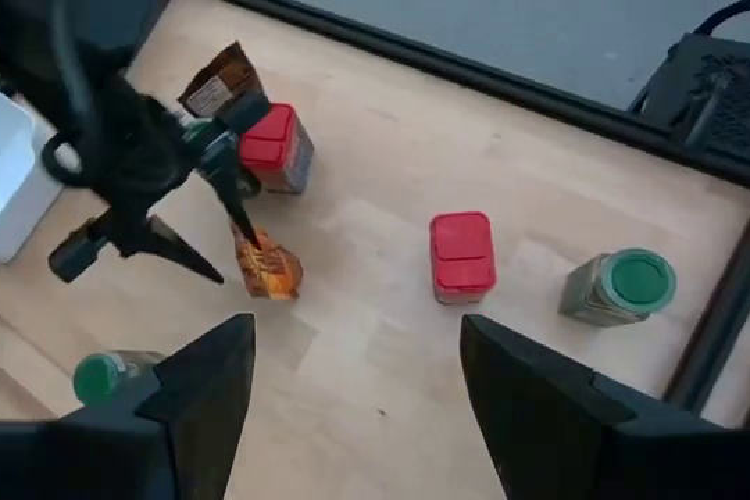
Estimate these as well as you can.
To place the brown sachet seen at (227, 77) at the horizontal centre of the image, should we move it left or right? right
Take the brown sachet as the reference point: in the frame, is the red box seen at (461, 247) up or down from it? down
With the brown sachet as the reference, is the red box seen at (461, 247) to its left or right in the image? right
